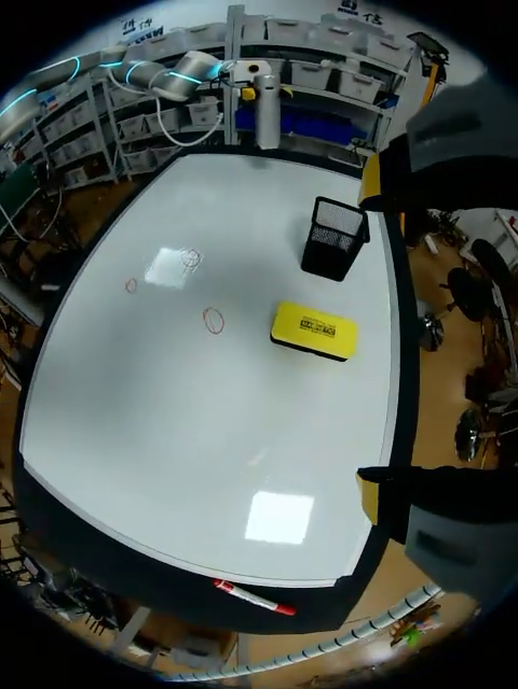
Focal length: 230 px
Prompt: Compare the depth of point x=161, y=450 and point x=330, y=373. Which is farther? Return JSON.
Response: {"estimate": "point x=330, y=373"}

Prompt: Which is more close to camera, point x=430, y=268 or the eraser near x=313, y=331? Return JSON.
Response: {"estimate": "eraser near x=313, y=331"}

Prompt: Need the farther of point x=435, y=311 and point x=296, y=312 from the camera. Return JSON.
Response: {"estimate": "point x=435, y=311"}

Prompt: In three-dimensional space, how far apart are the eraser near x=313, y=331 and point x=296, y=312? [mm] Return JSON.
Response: {"estimate_mm": 31}

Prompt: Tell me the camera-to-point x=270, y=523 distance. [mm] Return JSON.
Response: {"estimate_mm": 209}

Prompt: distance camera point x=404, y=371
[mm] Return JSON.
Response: {"estimate_mm": 294}

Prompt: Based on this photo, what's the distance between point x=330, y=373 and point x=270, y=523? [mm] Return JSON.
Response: {"estimate_mm": 211}

